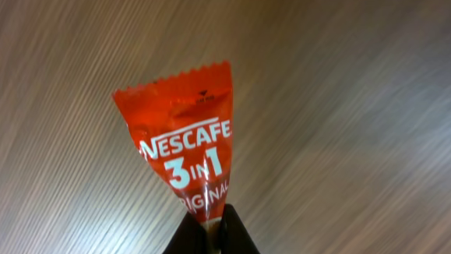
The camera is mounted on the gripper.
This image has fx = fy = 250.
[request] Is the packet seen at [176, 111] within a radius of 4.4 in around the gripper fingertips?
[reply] Yes.
